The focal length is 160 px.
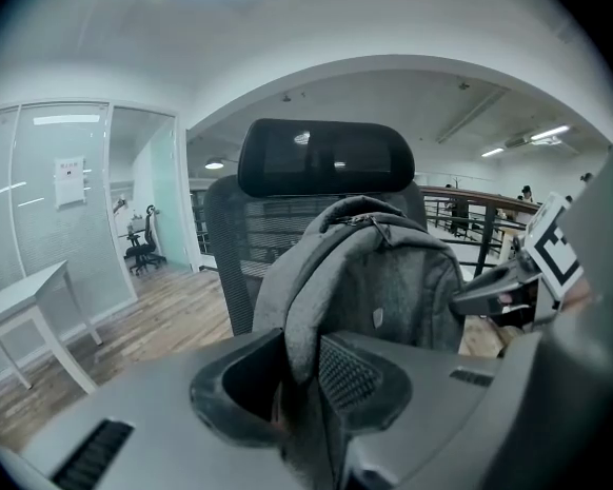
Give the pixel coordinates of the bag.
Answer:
(380, 283)

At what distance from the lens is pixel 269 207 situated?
299mm

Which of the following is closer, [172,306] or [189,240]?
[172,306]

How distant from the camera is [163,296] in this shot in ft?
4.803

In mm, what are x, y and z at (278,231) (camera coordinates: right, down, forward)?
(-53, -26, 296)

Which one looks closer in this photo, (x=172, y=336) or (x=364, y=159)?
(x=364, y=159)

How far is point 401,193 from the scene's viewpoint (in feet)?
1.234

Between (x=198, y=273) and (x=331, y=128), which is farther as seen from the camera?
(x=198, y=273)

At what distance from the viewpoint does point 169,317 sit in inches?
44.54

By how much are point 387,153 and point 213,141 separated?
5.949 metres

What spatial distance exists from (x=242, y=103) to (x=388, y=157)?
85.16 inches

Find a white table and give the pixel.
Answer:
(24, 305)

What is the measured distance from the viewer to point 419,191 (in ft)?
1.216

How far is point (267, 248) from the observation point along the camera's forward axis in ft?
0.944

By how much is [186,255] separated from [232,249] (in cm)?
254.3

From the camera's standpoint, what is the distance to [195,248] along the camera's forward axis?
2157 millimetres

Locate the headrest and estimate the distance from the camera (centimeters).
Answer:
(323, 157), 29.4 centimeters

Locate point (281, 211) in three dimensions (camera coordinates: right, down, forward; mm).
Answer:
(-48, -66, 303)

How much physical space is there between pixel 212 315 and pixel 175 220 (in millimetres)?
1746

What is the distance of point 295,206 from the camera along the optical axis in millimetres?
309
